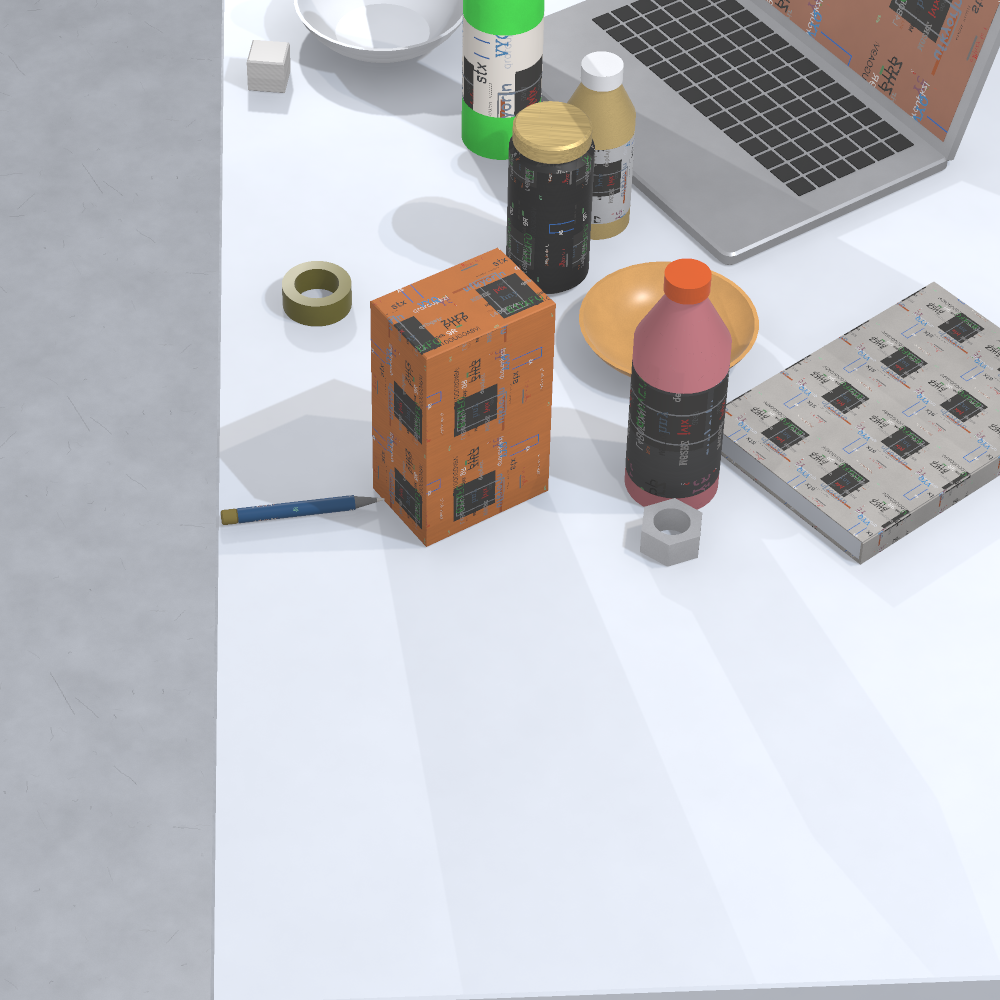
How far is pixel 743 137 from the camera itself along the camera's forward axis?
2314mm

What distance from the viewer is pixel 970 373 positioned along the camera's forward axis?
83.43 inches

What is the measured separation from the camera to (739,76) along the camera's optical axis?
236.8 centimetres

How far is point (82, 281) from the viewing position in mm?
3299

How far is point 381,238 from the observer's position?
2.242 meters

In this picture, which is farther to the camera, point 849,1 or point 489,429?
point 849,1

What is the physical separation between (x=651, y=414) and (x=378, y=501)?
19.6 cm

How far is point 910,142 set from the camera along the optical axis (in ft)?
7.590

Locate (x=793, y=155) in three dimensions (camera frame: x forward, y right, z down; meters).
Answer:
(2.300, 0.221, -0.259)

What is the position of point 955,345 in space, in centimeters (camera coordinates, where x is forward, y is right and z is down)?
(213.9, 31.9, -10.8)

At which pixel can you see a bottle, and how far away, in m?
(678, 392), 1.967 m

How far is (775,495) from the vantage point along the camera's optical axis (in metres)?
2.058

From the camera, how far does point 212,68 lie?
11.721ft

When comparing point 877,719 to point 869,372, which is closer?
point 877,719

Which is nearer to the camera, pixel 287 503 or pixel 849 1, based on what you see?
pixel 287 503

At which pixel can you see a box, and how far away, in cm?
[461,395], 194.2 cm

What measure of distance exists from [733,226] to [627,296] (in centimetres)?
11.4

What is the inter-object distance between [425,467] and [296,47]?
1.847 ft

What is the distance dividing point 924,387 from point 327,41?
56.5cm
